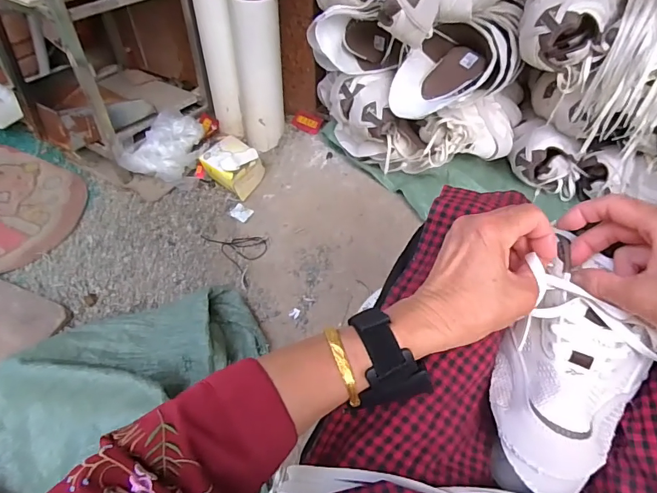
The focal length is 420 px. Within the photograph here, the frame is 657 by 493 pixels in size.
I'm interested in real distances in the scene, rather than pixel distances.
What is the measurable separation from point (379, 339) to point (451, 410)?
0.411ft

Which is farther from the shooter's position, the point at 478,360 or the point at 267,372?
the point at 478,360

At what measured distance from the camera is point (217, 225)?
1055mm

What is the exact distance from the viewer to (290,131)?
1.179 m

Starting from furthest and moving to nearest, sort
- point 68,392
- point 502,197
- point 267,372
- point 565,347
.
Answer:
1. point 68,392
2. point 502,197
3. point 565,347
4. point 267,372

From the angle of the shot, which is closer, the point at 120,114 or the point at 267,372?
the point at 267,372

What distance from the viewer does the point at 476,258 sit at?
0.295 meters

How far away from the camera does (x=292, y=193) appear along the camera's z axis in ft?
3.505

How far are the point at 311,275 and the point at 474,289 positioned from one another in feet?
2.160

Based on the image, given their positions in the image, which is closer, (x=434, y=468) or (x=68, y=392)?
(x=434, y=468)

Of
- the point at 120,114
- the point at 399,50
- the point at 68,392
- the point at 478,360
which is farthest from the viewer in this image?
the point at 120,114

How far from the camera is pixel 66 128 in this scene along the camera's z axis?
1034 mm

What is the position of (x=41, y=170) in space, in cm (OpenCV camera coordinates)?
(-80.1, -21.1, 118.0)

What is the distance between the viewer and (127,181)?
1135 millimetres

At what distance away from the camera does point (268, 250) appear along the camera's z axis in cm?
99.6

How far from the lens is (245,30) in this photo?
94.4 centimetres

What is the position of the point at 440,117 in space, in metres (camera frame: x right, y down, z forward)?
(0.226, -0.262, 0.857)

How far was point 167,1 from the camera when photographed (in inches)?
45.49

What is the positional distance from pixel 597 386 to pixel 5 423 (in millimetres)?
815

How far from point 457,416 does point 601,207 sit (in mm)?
203

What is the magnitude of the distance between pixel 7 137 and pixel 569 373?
1.557 metres

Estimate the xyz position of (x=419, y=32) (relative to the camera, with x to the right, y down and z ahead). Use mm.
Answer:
(154, -362, 714)

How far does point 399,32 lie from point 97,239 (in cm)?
82.1
